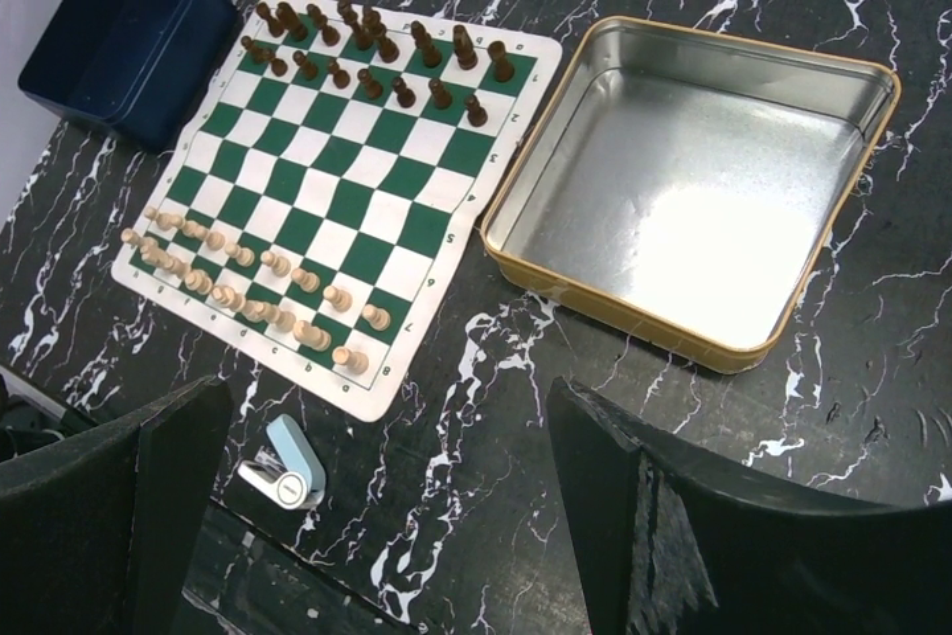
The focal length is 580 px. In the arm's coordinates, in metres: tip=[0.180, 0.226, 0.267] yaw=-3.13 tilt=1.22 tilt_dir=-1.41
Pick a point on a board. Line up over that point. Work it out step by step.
Board: at (341, 179)
Going straight down, the gripper lands at: (548, 461)
Error right in the image ≈ -0.151 m
Error up in the image ≈ 0.240 m
Image right, in the arm's axes = (cos(yaw), sin(yaw)) = (cos(-3.13), sin(-3.13)) = (-1.000, -0.012)
Image up, in the arm's axes = (-sin(yaw), cos(yaw)) = (0.012, -1.000)
Move = error right × image right + error up × image up = -0.151 × (-1.000, -0.012) + 0.240 × (0.012, -1.000) = (0.154, -0.238) m
New position = tip + move = (0.180, 0.226) + (0.154, -0.238) = (0.334, -0.012) m
Distance to move = √(0.154² + (-0.238)²) = 0.283 m
Already lined up (within 0.02 m)? 0.283 ≥ 0.02, so no
